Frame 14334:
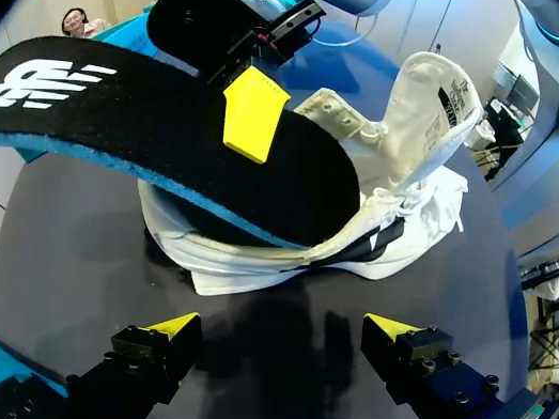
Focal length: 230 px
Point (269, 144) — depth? Depth: 9.5 centimeters.
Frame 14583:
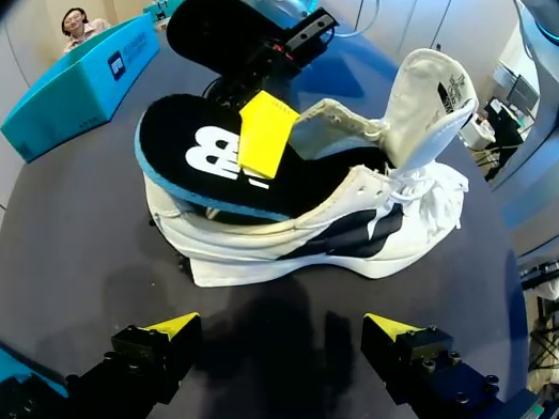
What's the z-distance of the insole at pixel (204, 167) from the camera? The camera is 8.6 centimeters from the insole at pixel (204, 167).
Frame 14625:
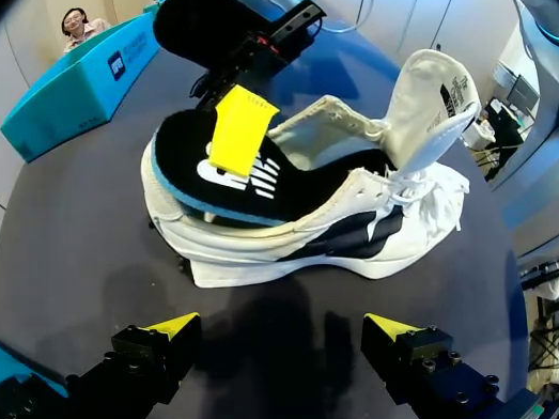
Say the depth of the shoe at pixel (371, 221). Somewhere near 13.3 centimeters.
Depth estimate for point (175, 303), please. About 17.0 centimeters from the camera.
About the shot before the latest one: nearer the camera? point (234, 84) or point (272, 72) I'd say point (272, 72).
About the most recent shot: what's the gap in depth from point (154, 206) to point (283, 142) 4.1 centimeters more distance.
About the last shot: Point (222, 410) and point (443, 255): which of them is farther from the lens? I think point (443, 255).
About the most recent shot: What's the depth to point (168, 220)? Roughly 11.0 centimeters.
